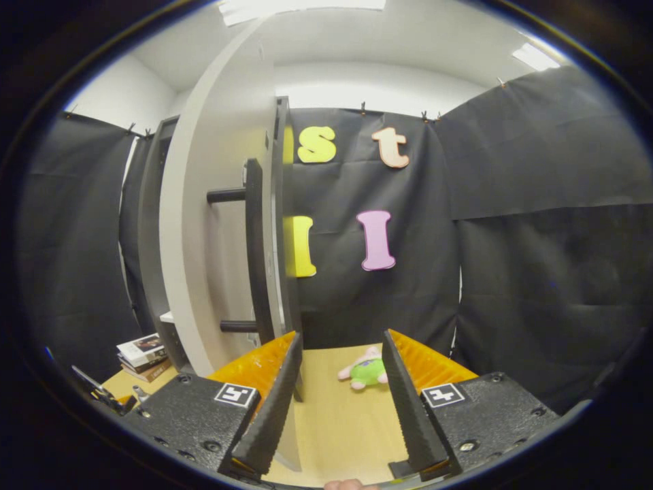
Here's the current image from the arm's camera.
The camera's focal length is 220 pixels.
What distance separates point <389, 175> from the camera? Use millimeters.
1010 mm

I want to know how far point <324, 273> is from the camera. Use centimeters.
102.3 cm

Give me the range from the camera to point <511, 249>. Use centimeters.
66.1 cm

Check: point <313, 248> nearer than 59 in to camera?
yes

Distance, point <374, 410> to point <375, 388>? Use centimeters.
11.2 cm

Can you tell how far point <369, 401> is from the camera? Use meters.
0.511 m

